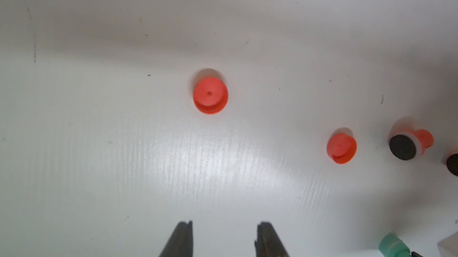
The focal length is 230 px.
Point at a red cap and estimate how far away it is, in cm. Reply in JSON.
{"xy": [211, 92], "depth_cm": 17.6}
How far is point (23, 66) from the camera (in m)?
0.147
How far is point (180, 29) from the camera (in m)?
0.163
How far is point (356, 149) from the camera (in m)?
0.216
